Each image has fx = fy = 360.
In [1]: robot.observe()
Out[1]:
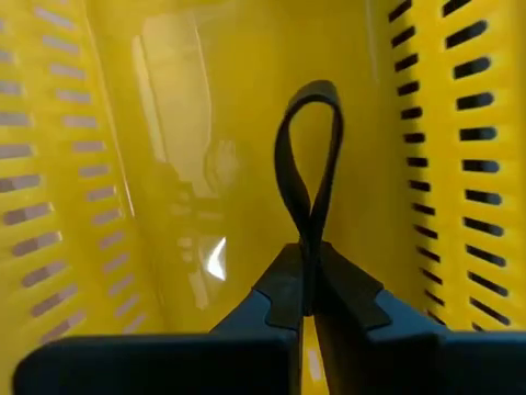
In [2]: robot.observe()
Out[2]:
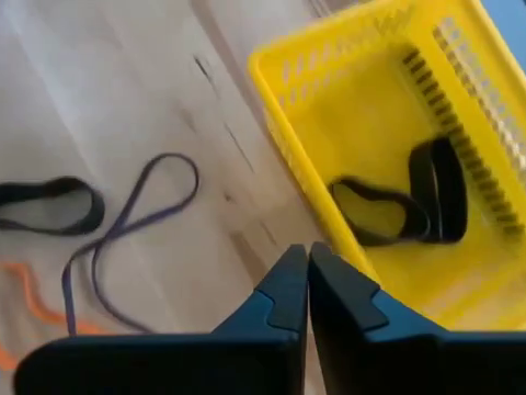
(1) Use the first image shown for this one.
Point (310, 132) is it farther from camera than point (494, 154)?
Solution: yes
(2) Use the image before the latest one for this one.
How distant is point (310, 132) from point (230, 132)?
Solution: 2.5 centimetres
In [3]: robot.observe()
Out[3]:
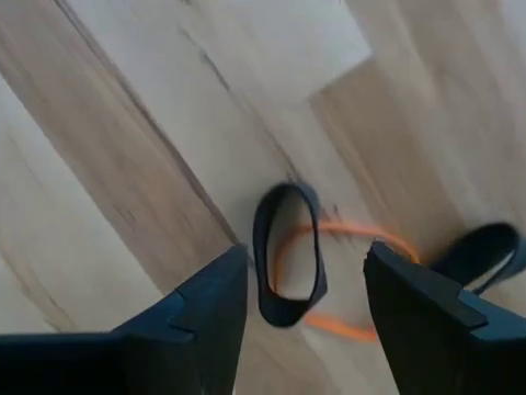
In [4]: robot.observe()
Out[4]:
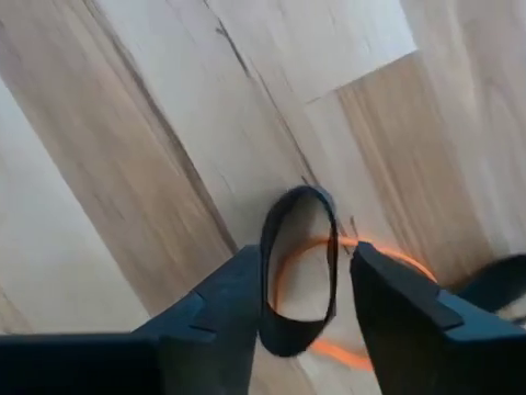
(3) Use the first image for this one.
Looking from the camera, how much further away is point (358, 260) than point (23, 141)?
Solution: 3.7 centimetres
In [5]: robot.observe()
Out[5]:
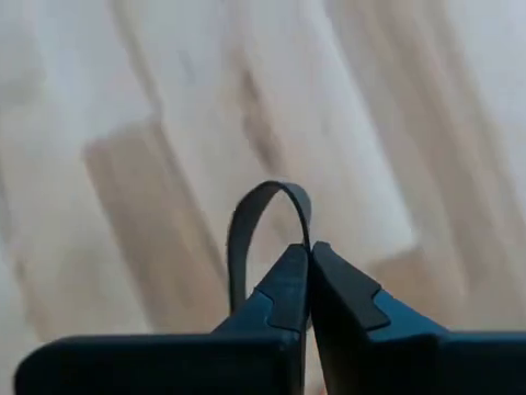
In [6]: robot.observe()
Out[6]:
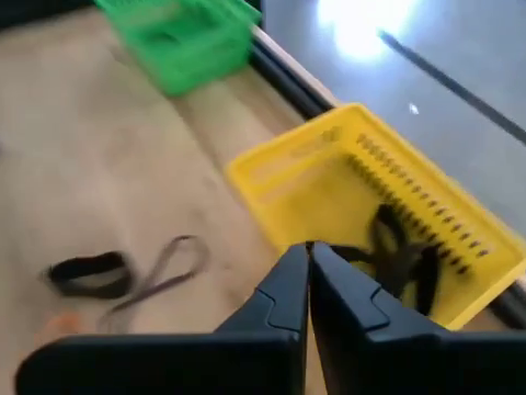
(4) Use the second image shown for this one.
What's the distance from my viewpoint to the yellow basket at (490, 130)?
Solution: 17.6 centimetres
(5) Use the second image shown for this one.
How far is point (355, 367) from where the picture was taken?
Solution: 6.2 centimetres
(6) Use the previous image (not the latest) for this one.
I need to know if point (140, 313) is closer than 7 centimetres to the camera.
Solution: no
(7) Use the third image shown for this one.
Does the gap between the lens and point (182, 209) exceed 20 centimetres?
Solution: no
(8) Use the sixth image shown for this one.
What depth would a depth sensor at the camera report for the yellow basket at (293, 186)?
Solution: 27.6 centimetres
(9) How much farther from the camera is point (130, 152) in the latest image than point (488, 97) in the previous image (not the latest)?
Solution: 14.7 centimetres
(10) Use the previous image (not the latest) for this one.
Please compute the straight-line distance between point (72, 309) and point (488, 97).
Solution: 21.9 centimetres
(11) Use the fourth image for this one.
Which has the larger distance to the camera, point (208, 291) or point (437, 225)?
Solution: point (437, 225)
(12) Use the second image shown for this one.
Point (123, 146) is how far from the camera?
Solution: 18.5 centimetres
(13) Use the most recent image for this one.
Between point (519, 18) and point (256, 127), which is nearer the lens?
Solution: point (256, 127)
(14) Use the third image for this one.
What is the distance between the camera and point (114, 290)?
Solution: 16.5 centimetres
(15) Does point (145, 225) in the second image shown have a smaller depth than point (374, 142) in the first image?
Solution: no
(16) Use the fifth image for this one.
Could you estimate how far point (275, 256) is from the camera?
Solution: 16.6 centimetres
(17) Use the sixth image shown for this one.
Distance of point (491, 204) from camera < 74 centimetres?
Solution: no
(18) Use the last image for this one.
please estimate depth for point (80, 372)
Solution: 3.6 centimetres
